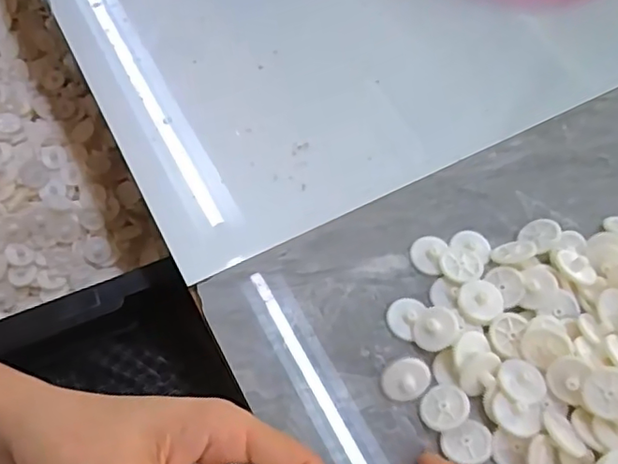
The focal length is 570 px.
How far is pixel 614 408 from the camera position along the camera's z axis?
243mm

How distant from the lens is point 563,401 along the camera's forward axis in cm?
25.5

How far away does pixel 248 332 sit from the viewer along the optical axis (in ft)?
0.90

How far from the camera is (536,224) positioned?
0.31 meters

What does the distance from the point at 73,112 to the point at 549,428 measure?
18.75 inches

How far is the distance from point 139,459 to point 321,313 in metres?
0.11

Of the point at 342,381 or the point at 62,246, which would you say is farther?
the point at 62,246

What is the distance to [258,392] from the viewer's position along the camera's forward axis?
0.866 ft

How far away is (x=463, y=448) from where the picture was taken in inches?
9.76

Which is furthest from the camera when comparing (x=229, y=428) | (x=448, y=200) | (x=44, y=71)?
(x=44, y=71)

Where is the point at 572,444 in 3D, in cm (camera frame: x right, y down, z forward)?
(11.3, 9.2, 24.5)

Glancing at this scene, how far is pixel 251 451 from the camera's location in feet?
0.71

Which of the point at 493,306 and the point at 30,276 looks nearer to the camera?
the point at 493,306

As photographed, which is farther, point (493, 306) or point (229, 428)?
point (493, 306)

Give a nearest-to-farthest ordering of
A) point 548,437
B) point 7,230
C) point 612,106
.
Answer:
point 548,437 < point 612,106 < point 7,230

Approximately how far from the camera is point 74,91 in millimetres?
558

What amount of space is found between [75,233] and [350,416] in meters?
0.30

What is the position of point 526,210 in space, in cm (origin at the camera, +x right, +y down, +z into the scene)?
(12.2, -1.2, 31.9)

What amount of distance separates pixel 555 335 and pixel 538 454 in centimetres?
5.2

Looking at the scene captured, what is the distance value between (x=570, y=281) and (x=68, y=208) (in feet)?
1.23

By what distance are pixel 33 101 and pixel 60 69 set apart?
0.06m

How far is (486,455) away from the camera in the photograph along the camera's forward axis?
0.24m

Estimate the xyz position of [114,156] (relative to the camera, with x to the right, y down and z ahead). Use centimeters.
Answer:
(-16.7, -6.5, 49.1)
